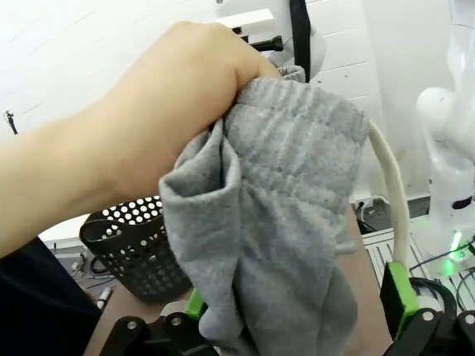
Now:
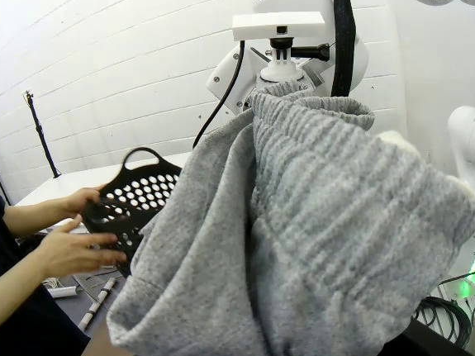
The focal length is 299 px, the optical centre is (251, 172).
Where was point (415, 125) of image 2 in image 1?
[392, 110]
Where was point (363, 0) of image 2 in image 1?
out of view
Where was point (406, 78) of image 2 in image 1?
[378, 64]
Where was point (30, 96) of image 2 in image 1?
[11, 115]
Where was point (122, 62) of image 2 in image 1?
[97, 73]
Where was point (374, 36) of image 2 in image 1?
[343, 26]
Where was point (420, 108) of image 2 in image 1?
[396, 93]
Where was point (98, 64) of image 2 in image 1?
[74, 77]
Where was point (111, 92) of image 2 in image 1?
[89, 103]
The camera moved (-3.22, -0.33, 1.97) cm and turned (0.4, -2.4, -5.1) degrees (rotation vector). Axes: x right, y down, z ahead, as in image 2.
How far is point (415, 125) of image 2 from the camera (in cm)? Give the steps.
Match in image 1: (392, 110)
Lens distortion: too large to triangulate
Depth: about 159.5 cm
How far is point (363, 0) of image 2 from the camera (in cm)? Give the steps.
Match in image 1: out of view, so can't triangulate
Depth: about 137.9 cm
